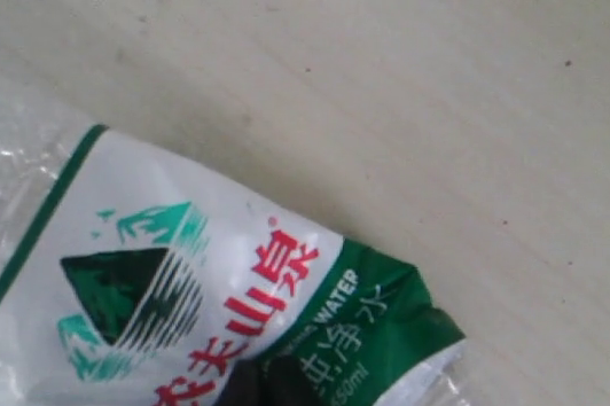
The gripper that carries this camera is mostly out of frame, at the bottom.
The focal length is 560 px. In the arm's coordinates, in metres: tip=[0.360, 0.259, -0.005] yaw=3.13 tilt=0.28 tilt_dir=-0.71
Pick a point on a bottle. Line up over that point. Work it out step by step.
Bottle: at (170, 297)
Where the gripper would land: (273, 391)
Offset right in the image ≈ -0.015 m
Offset up in the image ≈ 0.026 m
Image right, in the arm's axes = (cos(yaw), sin(yaw)) = (cos(3.13), sin(3.13)) = (-1.000, 0.012)
Image up, in the arm's axes = (-sin(yaw), cos(yaw)) = (-0.012, -1.000)
Move = offset right × image right + offset up × image up = -0.015 × (-1.000, 0.012) + 0.026 × (-0.012, -1.000) = (0.015, -0.026) m
New position = tip + move = (0.360, 0.259) + (0.015, -0.026) = (0.375, 0.233) m
Length of the move = √(0.015² + (-0.026)²) = 0.030 m
Lined up before the move (within 0.02 m)? 0.030 ≥ 0.02, so no
